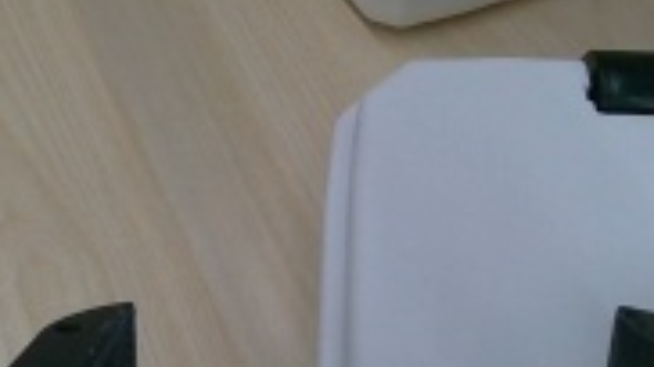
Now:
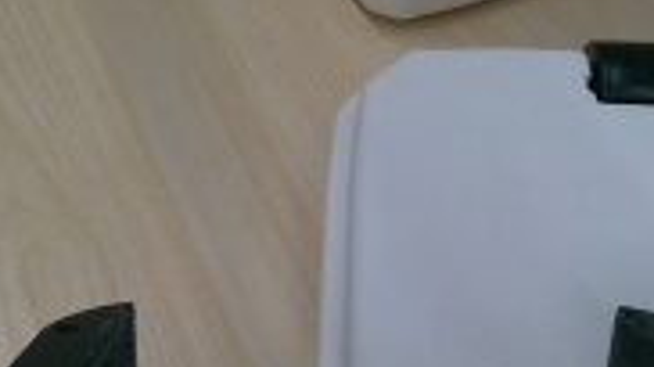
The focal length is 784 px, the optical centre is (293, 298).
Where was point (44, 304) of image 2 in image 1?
[42, 316]
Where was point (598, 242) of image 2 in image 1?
[597, 255]
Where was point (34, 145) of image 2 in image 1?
[31, 156]
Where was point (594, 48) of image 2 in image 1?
[593, 58]
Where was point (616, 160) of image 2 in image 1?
[615, 171]
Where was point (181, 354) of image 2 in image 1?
[180, 366]
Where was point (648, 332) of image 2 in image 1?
on the gripper
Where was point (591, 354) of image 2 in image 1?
out of view
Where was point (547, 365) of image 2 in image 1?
out of view
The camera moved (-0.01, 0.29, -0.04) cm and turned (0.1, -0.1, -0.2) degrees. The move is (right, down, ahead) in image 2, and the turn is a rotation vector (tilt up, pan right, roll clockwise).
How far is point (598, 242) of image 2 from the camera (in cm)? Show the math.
Same point in image 1: (597, 255)
Lens distortion: small
Corrected for the turn = (597, 255) rotated by (-0.1, 0.1, 0.2) degrees = (599, 257)
Shift in y = 257 - 242 = 15 px
Pixels from centre = 257 - 298 = -41 px
Depth = (focal length * move down - pixels from centre * move ahead) / shift = (784 * 0.29 - (-41) * (-0.04)) / 15 = (227.36 - 1.64) / 15 = 225.72 / 15 = 15.0 cm
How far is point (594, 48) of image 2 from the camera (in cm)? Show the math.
Same point in image 1: (593, 58)
Lens distortion: small
Corrected for the turn = (593, 58) rotated by (-0.1, 0.1, 0.2) degrees = (595, 60)
Shift in y = 60 - 48 = 12 px
Pixels from centre = 60 - 298 = -238 px
Depth = (focal length * move down - pixels from centre * move ahead) / shift = (784 * 0.29 - (-238) * (-0.04)) / 12 = (227.36 - 9.52) / 12 = 217.84 / 12 = 18.2 cm
